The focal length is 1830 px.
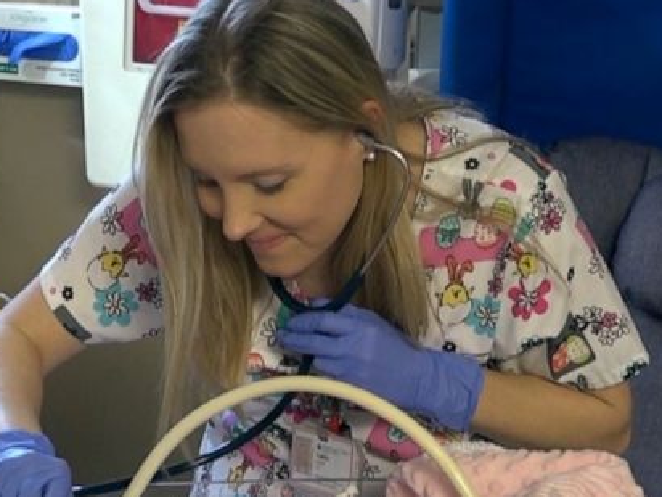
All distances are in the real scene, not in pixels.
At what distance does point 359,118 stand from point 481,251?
23 cm

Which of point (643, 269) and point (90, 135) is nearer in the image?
point (643, 269)

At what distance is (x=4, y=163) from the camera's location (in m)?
3.10

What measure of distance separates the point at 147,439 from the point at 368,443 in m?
1.35

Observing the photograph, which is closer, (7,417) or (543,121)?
(7,417)

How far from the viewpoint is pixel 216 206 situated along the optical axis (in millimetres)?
1638

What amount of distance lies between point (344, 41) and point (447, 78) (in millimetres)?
924

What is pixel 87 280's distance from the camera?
1.88m

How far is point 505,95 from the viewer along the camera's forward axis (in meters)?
2.58

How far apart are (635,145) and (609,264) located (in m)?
0.17

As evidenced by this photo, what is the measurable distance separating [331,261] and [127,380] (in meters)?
1.33

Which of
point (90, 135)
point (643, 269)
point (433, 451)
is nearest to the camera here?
point (433, 451)

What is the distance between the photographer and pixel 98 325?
190cm

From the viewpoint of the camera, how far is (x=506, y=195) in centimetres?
178

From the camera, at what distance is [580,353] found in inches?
70.5

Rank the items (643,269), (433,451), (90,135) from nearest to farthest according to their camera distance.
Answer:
(433,451) → (643,269) → (90,135)

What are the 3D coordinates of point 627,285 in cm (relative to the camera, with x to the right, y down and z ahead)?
(37, 5, 230)

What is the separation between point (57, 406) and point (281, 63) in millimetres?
1617

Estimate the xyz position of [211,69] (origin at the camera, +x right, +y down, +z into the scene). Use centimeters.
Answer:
(-10, -15, 159)

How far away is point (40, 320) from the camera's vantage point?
6.21 feet

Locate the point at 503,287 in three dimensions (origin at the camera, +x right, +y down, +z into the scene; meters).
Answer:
(0.17, 0.04, 1.80)

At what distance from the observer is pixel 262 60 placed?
1573mm

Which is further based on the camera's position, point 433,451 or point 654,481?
point 654,481
